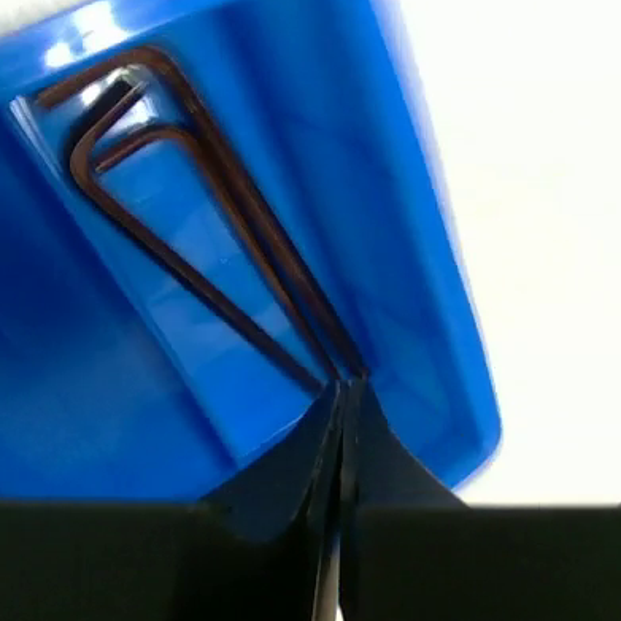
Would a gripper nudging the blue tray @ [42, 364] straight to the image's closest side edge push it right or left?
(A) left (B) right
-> A
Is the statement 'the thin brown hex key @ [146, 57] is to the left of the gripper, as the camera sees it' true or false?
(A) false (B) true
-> B
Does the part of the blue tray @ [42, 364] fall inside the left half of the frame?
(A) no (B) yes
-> B
